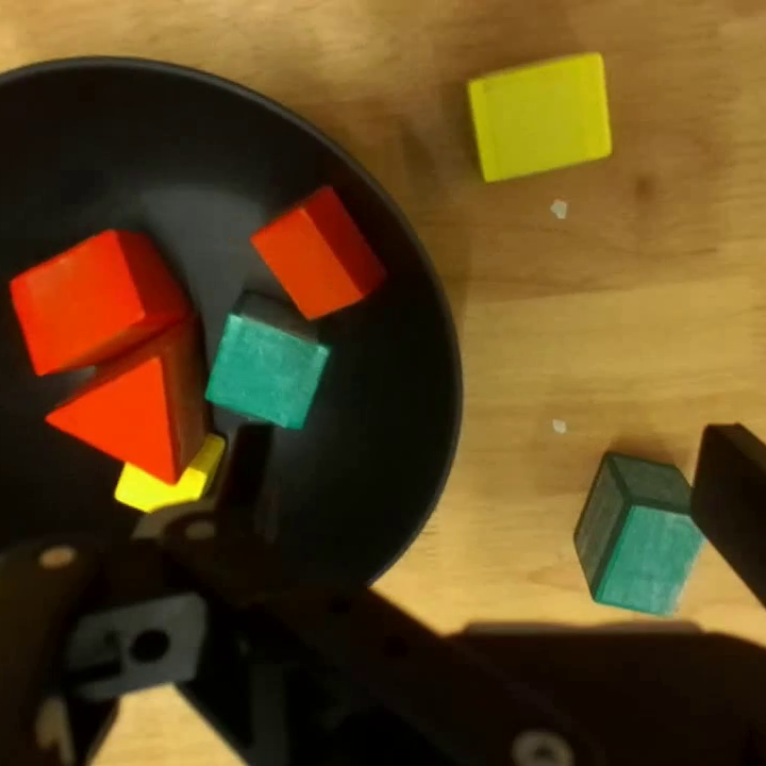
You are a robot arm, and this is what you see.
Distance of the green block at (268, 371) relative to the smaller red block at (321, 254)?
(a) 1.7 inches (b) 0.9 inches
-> a
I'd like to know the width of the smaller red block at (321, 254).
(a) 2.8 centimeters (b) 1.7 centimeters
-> a
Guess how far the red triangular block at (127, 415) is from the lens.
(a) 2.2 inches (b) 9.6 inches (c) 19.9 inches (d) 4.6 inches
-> b
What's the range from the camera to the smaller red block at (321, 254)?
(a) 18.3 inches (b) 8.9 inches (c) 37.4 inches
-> b
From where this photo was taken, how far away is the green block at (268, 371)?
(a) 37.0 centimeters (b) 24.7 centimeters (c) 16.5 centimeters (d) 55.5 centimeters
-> b
